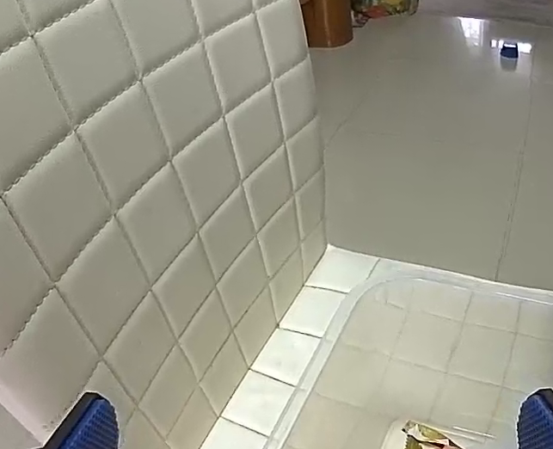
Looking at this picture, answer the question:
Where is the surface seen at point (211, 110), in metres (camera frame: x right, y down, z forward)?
(-0.048, -0.085, 0.388)

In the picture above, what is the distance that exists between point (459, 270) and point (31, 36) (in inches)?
43.77

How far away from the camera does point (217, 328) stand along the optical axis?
45.4cm

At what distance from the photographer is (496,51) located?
2054 millimetres

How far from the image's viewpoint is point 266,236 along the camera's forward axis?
493mm

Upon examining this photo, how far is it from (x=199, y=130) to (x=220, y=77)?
44mm

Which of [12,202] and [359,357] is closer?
[12,202]

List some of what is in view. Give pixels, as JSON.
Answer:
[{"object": "clear plastic bin", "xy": [491, 303]}]

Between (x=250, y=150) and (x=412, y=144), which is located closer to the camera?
(x=250, y=150)

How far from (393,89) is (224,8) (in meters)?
1.611

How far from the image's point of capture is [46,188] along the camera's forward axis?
271 millimetres

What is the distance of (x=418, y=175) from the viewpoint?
58.03 inches

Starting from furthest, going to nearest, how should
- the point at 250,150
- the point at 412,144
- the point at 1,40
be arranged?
the point at 412,144, the point at 250,150, the point at 1,40

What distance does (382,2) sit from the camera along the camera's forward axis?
7.848 feet

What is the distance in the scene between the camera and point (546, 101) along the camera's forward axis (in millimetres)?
1710

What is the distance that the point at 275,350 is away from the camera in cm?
53.8

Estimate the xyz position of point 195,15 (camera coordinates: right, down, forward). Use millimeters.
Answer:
(-59, -148, 355)

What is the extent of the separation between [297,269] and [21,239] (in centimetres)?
35.1
